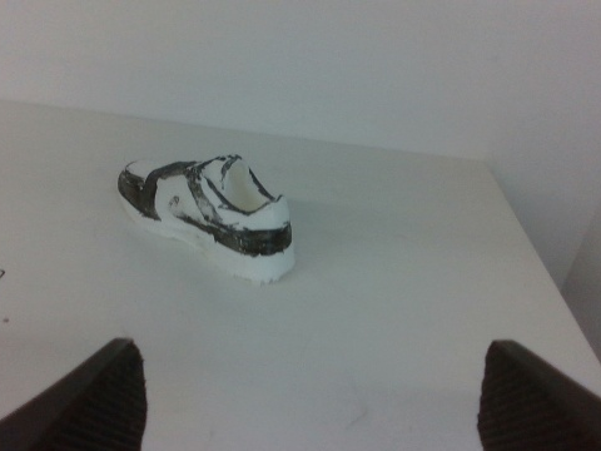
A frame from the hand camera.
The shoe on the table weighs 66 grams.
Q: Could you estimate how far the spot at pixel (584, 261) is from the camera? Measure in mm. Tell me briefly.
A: The spot at pixel (584, 261) appears at a camera distance of 673 mm.
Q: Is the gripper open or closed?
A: The gripper is open, with its two dark fingers well apart.
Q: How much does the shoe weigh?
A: The shoe weighs 66 grams.
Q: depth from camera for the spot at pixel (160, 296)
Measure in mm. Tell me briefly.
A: The spot at pixel (160, 296) sits 372 mm from the camera.
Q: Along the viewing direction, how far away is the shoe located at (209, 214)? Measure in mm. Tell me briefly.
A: The shoe located at (209, 214) sits 383 mm from the camera.
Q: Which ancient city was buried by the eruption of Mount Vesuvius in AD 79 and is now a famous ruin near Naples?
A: Pompeii
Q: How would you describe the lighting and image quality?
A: Dim, soft lighting; slightly grainy
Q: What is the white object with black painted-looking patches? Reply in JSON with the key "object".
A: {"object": "shoe"}
